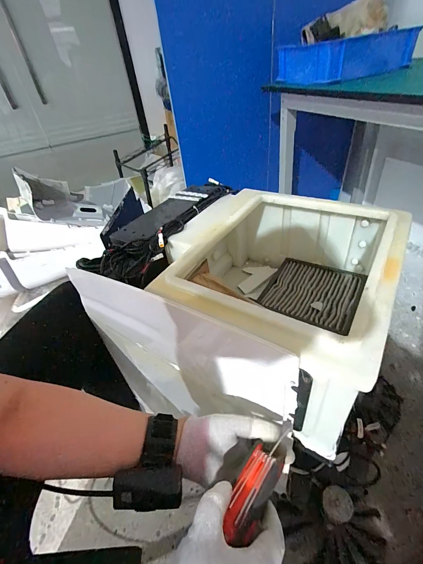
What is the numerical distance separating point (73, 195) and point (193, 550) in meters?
1.540

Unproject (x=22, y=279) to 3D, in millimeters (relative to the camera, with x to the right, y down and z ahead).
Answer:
(-804, -15, 1170)

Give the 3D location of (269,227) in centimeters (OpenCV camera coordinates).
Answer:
(15.1, -14.4, 70.5)

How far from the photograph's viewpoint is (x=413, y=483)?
681mm

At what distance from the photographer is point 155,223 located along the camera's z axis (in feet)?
1.746

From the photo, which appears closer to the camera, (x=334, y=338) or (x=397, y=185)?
(x=334, y=338)

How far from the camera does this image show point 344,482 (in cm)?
57.7

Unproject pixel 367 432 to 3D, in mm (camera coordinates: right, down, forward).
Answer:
(371, 355, 659)

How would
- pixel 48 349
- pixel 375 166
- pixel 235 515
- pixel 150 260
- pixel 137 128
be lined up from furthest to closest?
pixel 137 128
pixel 375 166
pixel 48 349
pixel 150 260
pixel 235 515

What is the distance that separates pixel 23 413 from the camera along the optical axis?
29.4cm

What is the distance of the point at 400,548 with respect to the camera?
59.4cm

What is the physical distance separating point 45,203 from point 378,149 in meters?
1.504

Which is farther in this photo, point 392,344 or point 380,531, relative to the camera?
point 392,344

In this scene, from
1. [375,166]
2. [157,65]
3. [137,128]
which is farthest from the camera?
[137,128]

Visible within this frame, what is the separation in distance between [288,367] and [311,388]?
0.038m

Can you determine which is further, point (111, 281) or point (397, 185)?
point (397, 185)

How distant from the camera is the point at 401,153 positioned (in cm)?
113.7

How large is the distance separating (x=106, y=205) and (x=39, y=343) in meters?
1.020

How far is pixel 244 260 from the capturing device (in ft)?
2.546

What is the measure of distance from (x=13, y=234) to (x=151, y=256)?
36.31 inches

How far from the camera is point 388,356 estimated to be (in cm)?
95.8

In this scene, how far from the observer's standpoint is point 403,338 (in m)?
0.987

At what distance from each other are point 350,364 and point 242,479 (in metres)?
0.164
